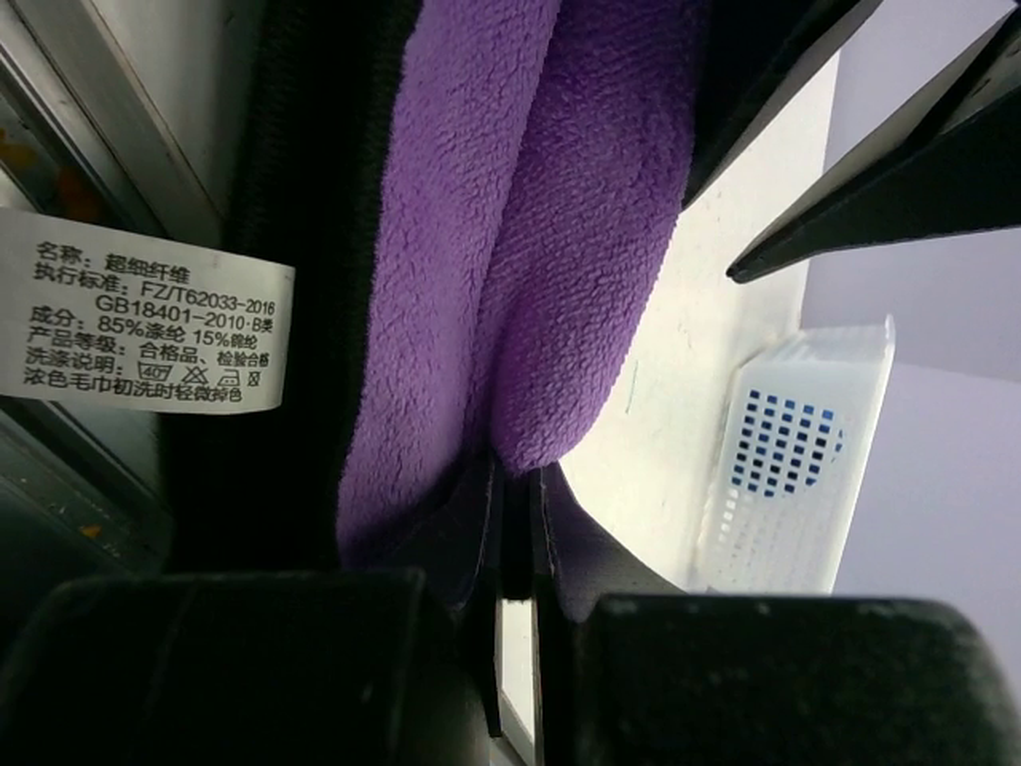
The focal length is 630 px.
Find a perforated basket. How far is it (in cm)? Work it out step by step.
Pixel: (806, 399)
Endpoints: (724, 438), (864, 469)
Apparent size = √((864 − 724)² + (469 − 438)²) = 143 px
Real size ≈ 10.7 cm
Distance = focal length × real size ÷ apparent size = 630 × 10.7 ÷ 143 = 47.1 cm
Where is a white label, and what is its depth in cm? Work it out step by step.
Pixel: (115, 318)
Endpoints: (130, 407), (148, 238)
Apparent size = √((148 − 130)² + (407 − 238)²) = 170 px
Real size ≈ 2.0 cm
Distance = focal length × real size ÷ apparent size = 630 × 2.0 ÷ 170 = 7.4 cm
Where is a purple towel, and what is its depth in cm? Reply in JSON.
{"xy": [536, 166], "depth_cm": 12.1}
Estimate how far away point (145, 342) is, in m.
0.07
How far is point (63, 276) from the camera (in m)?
0.07
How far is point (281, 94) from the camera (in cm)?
9.1
